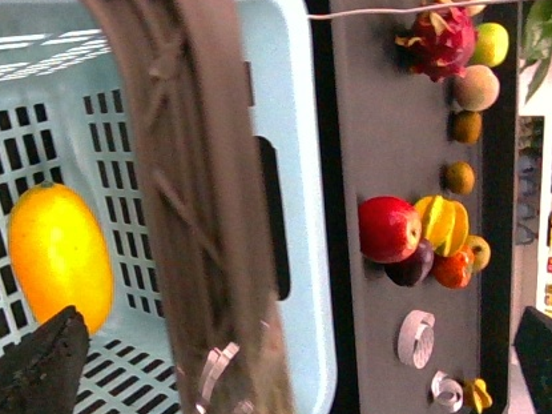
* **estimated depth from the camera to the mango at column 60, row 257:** 0.320 meters
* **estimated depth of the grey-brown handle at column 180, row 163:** 0.070 meters
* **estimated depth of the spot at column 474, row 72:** 1.023 meters
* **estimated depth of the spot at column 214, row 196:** 0.072 meters
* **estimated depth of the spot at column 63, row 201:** 0.331 meters
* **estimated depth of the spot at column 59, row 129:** 0.378 meters
